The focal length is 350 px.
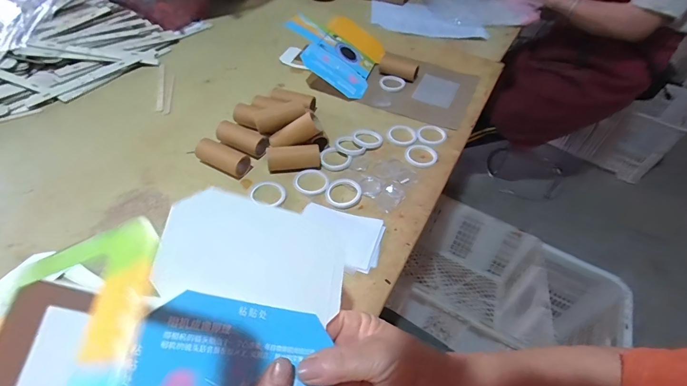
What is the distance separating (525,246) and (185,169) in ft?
2.982

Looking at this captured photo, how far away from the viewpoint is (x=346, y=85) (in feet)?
2.083

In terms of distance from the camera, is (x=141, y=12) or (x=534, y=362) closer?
(x=534, y=362)

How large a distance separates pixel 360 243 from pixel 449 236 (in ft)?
2.376

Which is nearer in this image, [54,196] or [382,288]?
[382,288]

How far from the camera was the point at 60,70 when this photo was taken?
60.6cm

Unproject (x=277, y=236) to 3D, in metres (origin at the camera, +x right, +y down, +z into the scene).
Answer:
(-0.048, 0.032, 0.258)

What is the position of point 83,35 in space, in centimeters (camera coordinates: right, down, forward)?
(-48.2, -29.2, 65.4)

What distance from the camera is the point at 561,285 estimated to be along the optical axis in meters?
1.013

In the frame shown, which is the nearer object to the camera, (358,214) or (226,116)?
(358,214)

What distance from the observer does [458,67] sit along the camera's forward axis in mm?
734

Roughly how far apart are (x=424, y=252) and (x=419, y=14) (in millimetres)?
684

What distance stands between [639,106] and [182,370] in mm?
2129

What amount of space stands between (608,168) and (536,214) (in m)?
0.479

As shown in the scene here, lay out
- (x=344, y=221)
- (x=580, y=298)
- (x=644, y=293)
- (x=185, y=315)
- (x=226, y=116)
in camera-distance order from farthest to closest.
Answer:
(x=644, y=293), (x=580, y=298), (x=226, y=116), (x=344, y=221), (x=185, y=315)

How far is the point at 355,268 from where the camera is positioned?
0.399m

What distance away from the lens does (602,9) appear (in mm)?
977

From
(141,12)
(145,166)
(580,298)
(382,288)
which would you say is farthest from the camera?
(580,298)

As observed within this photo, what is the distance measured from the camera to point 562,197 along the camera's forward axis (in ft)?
5.434

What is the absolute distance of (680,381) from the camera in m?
0.257

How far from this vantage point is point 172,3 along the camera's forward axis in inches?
29.62

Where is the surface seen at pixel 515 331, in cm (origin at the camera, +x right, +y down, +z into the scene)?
(34.0, 27.4, 70.0)

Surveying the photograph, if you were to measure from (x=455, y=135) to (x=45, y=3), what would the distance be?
736mm
